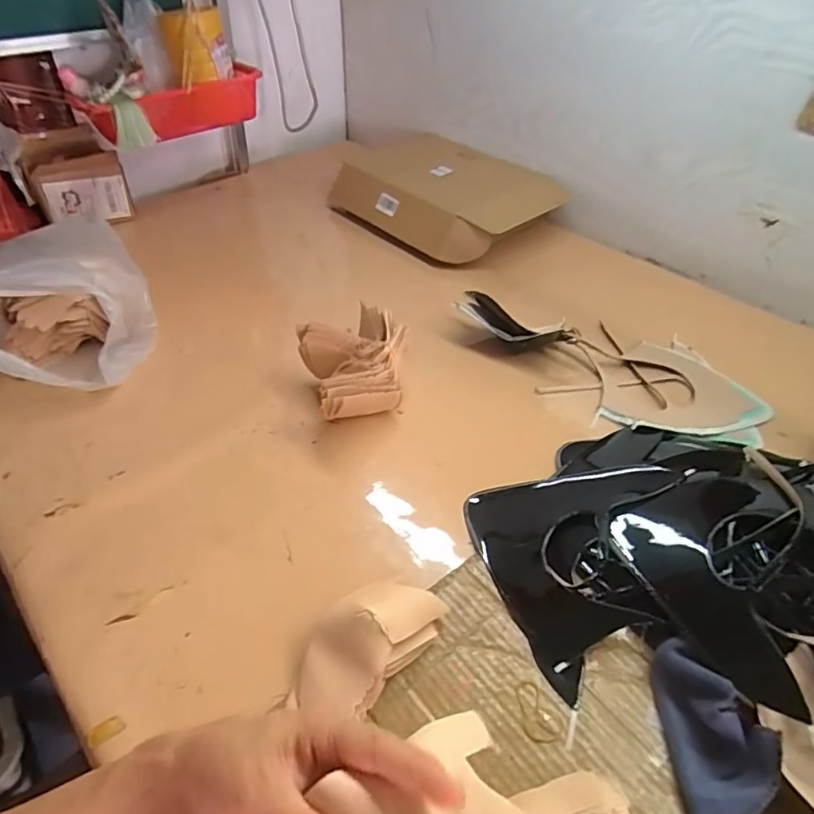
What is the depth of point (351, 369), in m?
0.637
